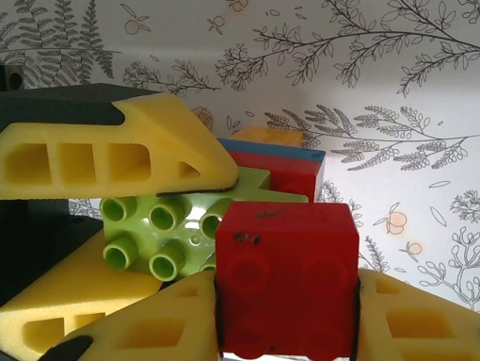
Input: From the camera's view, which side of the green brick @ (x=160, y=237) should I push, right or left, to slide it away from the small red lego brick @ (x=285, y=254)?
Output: right
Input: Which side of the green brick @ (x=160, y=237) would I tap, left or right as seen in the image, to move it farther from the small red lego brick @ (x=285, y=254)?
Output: right
